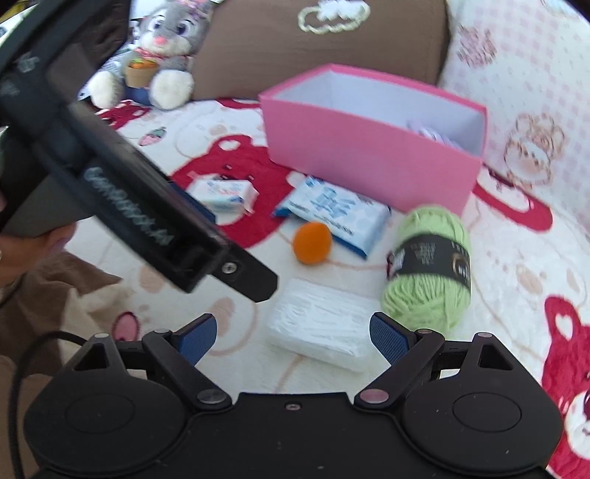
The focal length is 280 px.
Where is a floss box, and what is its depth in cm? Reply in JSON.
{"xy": [320, 327], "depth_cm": 21.6}
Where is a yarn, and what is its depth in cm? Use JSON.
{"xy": [427, 272], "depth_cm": 19.5}
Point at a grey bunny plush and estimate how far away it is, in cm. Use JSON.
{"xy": [159, 55], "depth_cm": 53.0}
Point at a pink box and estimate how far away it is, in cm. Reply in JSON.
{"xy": [368, 162], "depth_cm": 30.1}
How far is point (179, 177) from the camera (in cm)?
40.3
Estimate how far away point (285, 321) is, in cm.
22.2
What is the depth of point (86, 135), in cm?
6.0
